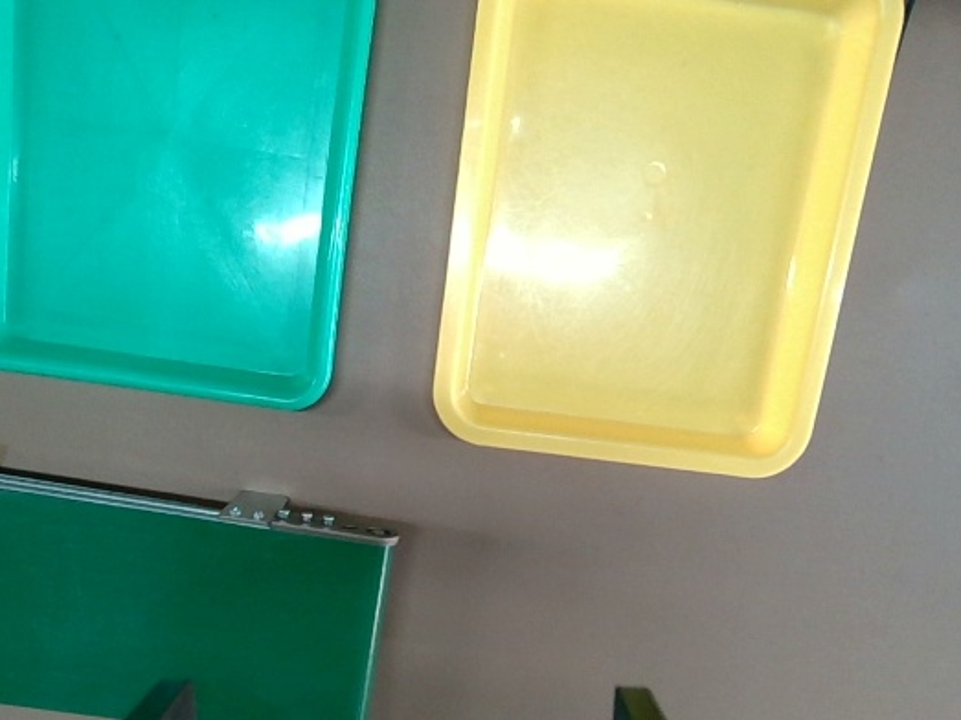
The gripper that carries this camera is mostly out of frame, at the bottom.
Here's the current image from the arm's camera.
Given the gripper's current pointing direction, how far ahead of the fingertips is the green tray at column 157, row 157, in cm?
34.0 cm along the approach axis.
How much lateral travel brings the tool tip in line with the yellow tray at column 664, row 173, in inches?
6.1 in to the right, approximately.
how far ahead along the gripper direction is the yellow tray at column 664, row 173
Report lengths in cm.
It's 34.4 cm.
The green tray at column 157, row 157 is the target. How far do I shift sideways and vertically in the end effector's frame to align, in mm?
Shift 189 mm to the left and 215 mm up.
